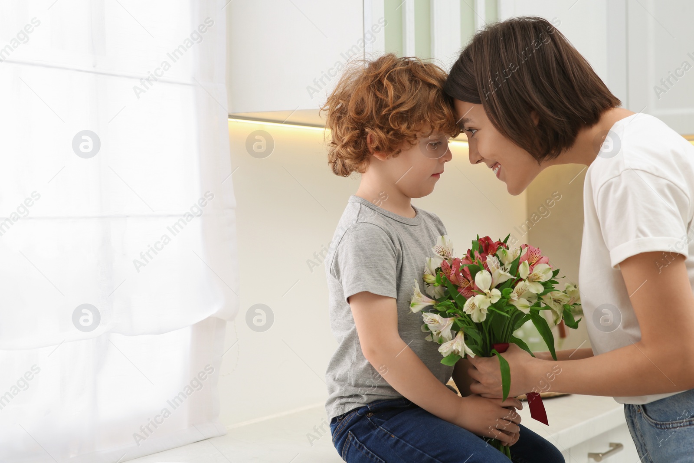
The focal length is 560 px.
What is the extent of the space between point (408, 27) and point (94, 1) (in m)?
0.77

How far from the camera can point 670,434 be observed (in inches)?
32.7

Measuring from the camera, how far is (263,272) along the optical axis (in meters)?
1.60

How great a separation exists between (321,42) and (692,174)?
3.08 ft

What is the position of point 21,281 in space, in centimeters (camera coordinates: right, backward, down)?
(-65, -111, 10)

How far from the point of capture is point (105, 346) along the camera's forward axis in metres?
1.23

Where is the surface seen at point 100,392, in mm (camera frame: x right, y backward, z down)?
(-549, -1244, 359)

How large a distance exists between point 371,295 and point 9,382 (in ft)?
2.48

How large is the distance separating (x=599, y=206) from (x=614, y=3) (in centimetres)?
127

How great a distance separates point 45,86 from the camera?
1.16 m

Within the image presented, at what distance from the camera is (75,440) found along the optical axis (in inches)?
47.4

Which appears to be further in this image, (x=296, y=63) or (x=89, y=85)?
(x=296, y=63)

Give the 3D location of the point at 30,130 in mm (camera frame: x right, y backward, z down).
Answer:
(-646, -1142, -205)

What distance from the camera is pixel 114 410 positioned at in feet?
4.19

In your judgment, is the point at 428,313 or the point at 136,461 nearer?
the point at 428,313

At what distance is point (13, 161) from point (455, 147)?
1550mm

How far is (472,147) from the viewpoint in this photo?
3.40 feet

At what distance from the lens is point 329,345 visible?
5.80ft

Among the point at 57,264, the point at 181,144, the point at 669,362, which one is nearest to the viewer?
the point at 669,362

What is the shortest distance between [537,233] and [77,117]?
6.22 ft

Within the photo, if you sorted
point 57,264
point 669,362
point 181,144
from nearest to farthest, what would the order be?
point 669,362, point 57,264, point 181,144

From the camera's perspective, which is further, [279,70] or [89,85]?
[279,70]

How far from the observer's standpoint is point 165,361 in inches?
53.6
